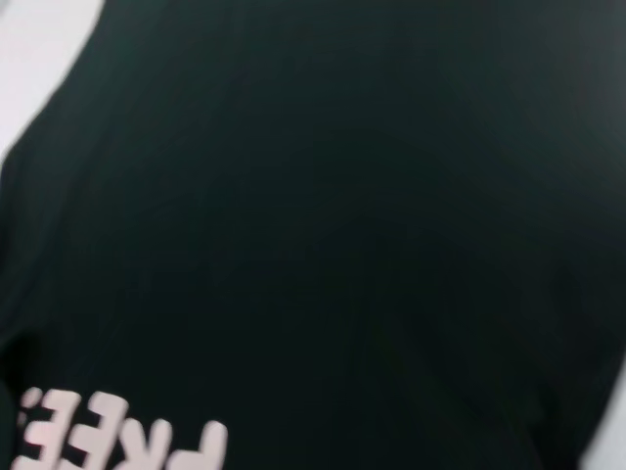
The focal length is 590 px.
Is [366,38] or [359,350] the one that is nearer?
[359,350]

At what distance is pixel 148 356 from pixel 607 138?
27.4cm

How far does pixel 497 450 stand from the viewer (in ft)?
0.76

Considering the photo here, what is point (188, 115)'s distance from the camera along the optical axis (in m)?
0.48

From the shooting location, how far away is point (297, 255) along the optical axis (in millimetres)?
338

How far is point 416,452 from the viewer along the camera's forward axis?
245 mm

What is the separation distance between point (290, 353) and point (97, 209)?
0.786 feet

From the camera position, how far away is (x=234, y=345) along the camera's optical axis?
1.062ft

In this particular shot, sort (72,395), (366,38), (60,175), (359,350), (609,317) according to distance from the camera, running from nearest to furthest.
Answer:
(609,317) → (359,350) → (72,395) → (366,38) → (60,175)

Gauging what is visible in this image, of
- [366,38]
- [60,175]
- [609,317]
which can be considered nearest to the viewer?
[609,317]

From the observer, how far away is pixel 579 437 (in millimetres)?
219

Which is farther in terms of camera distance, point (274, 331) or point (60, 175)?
point (60, 175)

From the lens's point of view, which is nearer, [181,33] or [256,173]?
[256,173]

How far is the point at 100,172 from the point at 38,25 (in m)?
0.41

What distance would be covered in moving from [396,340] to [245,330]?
9.0 centimetres

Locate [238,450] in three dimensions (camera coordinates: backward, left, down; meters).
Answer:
(-0.287, 0.039, 0.103)

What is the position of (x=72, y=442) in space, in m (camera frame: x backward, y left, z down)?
(-0.343, 0.141, 0.118)

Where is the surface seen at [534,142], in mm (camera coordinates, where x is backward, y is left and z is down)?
(-305, -110, -48)

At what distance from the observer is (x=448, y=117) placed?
0.34 meters

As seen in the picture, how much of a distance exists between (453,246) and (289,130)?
164 mm

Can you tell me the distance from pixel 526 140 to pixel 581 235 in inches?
2.66

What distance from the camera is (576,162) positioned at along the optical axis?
0.29m

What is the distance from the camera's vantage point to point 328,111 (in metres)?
0.40
